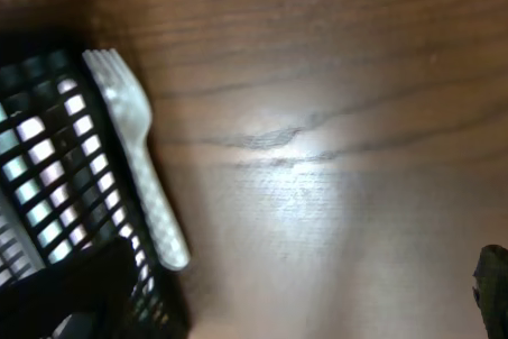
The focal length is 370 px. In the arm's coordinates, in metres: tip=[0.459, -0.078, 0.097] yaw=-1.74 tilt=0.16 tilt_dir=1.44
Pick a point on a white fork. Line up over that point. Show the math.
White fork: pixel (122, 92)
Spot straight below the gripper: (336, 115)
Offset right in the picture ≈ -0.122 m
Offset up in the picture ≈ 0.007 m
Picture right, in the arm's axes = (cos(yaw), sin(yaw)) = (cos(-1.74), sin(-1.74)) = (-0.168, -0.986)
Picture up, in the arm's axes = (-sin(yaw), cos(yaw)) = (0.986, -0.168)
Move = offset right · picture right + offset up · picture up = -0.122 · (-0.168, -0.986) + 0.007 · (0.986, -0.168) = (0.027, 0.119) m
New position = tip + move = (0.459, -0.078) + (0.027, 0.119) = (0.486, 0.041) m
Length of the move = √(0.027² + 0.119²) = 0.122 m
Lined up before the move (within 0.02 m)? 0.122 ≥ 0.02, so no
